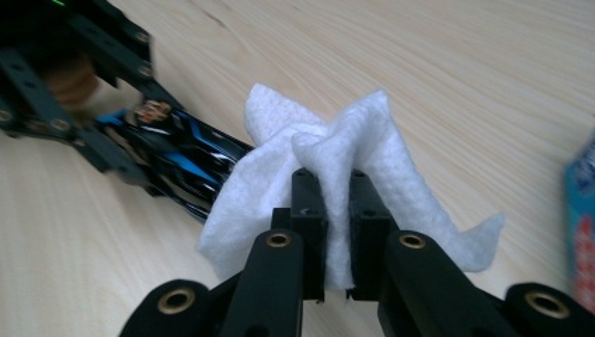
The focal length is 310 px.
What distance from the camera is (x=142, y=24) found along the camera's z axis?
351 mm

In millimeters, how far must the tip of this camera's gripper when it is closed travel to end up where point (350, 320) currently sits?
85

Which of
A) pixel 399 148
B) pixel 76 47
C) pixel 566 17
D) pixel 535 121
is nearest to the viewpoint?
pixel 399 148

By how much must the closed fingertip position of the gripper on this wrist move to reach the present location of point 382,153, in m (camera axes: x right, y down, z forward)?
(0.023, -0.012, 0.003)

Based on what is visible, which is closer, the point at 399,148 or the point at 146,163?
the point at 399,148

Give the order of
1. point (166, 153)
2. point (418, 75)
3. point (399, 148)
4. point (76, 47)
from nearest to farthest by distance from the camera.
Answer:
point (399, 148), point (166, 153), point (76, 47), point (418, 75)

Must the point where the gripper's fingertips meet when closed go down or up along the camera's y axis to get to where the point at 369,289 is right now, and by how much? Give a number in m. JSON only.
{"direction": "down", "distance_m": 0.024}

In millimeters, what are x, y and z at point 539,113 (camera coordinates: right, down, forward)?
(185, -42, 230)

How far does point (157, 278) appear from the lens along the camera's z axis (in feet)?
0.571

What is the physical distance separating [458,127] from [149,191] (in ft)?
0.737

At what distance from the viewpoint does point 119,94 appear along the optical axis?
276 mm

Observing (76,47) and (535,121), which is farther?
(535,121)

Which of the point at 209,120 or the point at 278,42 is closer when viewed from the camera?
the point at 209,120

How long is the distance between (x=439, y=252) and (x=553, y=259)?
0.153 metres

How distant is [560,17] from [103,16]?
0.403 metres

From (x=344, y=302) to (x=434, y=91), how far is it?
185 mm

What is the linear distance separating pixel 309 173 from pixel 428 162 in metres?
0.142

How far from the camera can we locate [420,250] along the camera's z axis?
6.5cm

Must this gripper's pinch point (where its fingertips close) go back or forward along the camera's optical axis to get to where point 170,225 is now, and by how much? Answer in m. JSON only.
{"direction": "forward", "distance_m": 0.081}

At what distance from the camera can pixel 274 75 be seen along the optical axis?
27.9 cm

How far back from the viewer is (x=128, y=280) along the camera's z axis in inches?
6.87

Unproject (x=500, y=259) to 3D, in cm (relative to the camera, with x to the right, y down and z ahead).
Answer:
(11.3, 5.0, 16.8)

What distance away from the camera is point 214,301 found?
0.188ft

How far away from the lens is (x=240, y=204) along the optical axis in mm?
96

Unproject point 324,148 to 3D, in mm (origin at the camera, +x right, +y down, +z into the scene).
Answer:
(9, -6, 95)

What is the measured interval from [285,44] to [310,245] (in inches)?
10.82

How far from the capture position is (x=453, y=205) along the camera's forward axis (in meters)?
0.189
